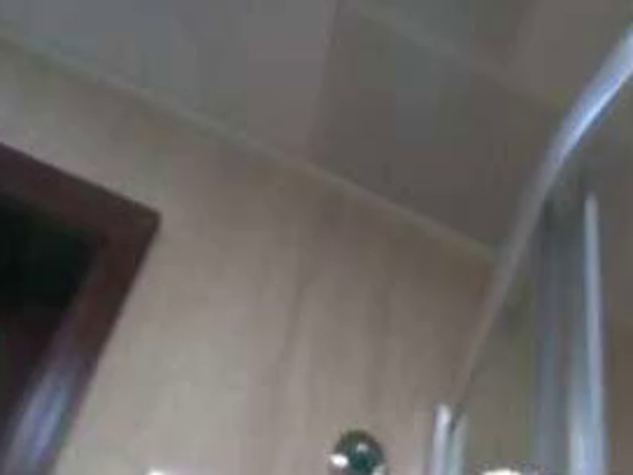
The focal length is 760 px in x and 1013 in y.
Input: distance camera the surface at <473, 278>
Report lengths in centimeters.
Output: Approximately 150 cm
Input: Camera distance of the surface at <394, 457> (centimeters)?
Output: Approximately 122 cm
Input: What's the z-distance of the surface at <84, 173> from the camera (centimeters)?
Output: Approximately 144 cm
